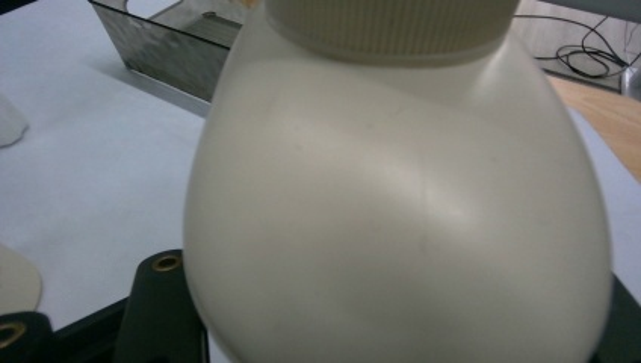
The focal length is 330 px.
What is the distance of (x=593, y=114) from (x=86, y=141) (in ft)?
1.702

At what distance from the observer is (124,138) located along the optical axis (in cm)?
31.2

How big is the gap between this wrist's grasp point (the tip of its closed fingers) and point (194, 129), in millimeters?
252

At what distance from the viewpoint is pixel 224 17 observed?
452mm

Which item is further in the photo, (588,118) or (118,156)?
(588,118)

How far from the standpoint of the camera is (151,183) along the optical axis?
0.280 m

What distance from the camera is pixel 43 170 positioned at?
289mm

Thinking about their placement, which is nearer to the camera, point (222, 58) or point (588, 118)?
point (222, 58)

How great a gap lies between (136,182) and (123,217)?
0.113ft

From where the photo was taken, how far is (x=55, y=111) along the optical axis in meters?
0.336

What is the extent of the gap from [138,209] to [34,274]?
78 mm

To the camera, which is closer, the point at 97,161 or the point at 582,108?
the point at 97,161

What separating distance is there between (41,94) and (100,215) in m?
0.195

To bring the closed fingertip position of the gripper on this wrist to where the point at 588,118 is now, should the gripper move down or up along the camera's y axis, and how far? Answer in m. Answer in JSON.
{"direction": "up", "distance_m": 0.073}

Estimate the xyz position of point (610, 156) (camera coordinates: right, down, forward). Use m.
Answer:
(0.270, -0.023, 0.304)

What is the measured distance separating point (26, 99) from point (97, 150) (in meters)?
0.128

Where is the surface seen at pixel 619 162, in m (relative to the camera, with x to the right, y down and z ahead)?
(0.274, -0.017, 0.299)

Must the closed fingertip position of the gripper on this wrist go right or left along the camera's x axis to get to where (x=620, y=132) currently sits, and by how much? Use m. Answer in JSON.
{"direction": "right", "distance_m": 0.300}

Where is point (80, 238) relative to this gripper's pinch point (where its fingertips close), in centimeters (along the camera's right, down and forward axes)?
(-19.1, 3.7, 13.6)

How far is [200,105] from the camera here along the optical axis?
34.1 centimetres

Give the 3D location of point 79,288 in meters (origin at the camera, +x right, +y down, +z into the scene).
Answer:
(-0.167, 0.074, 0.226)

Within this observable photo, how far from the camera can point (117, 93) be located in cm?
35.4

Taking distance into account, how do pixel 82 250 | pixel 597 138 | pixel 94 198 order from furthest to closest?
pixel 597 138 → pixel 94 198 → pixel 82 250

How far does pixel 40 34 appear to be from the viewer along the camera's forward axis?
1.392 feet

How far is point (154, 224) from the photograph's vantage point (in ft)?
0.839

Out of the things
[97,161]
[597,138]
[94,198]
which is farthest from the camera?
[597,138]

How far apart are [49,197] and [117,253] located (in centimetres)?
9.0
